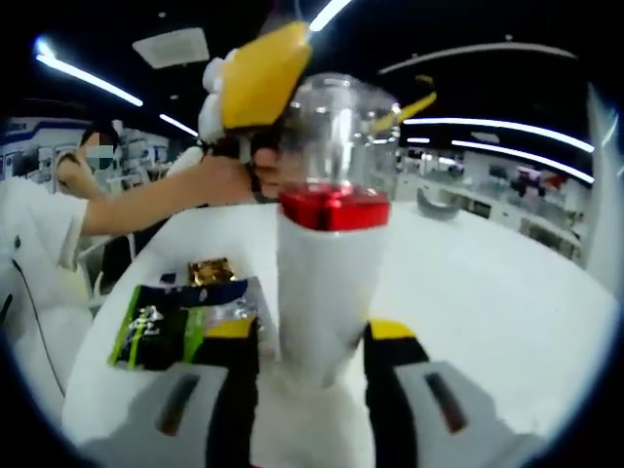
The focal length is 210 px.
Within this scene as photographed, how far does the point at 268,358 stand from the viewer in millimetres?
132

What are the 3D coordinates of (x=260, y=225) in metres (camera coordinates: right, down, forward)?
(-0.104, -0.013, 0.420)

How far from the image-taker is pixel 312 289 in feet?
0.228

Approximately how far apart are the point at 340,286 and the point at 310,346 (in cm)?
3.7

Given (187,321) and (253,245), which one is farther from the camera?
(253,245)

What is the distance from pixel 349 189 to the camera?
0.063 m

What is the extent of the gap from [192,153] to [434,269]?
5.759ft

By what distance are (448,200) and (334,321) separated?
8.908ft

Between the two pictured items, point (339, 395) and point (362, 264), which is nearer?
point (362, 264)

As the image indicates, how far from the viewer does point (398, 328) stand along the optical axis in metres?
0.088

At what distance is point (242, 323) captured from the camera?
0.099 meters

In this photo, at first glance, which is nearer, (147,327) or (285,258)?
(285,258)

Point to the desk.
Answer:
(487, 292)

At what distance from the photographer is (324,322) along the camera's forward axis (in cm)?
7.4

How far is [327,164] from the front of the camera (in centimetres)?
6.2

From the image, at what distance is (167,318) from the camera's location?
0.142 meters

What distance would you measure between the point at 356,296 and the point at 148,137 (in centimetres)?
635.1

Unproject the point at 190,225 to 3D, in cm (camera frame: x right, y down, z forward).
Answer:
(-26.0, -1.3, 39.0)
